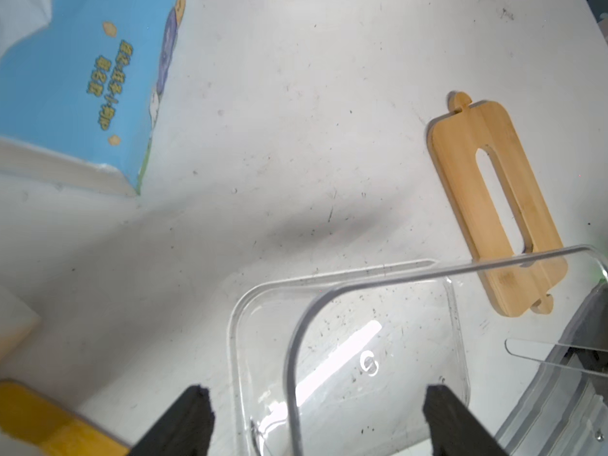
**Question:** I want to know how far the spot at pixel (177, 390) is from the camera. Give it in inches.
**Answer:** 7.1 in.

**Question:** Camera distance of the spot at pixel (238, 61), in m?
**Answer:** 0.219 m.

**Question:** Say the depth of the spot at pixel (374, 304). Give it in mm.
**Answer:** 230 mm.

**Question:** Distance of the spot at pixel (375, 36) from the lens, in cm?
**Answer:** 26.7 cm.

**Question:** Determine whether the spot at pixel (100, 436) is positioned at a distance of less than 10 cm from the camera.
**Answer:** No.

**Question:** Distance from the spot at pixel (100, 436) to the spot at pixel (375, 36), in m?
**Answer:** 0.308 m.

